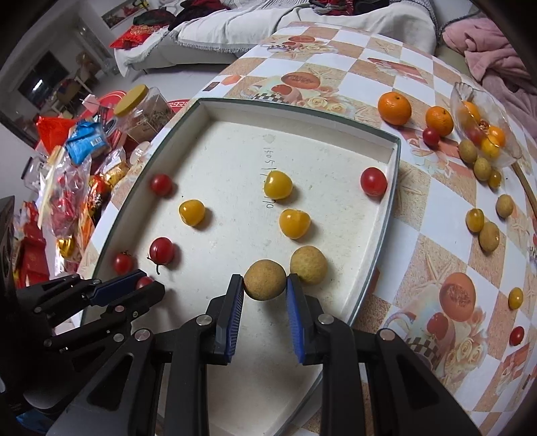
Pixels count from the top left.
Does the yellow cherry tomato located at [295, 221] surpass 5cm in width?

no

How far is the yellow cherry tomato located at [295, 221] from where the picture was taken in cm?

Around 13.9cm.

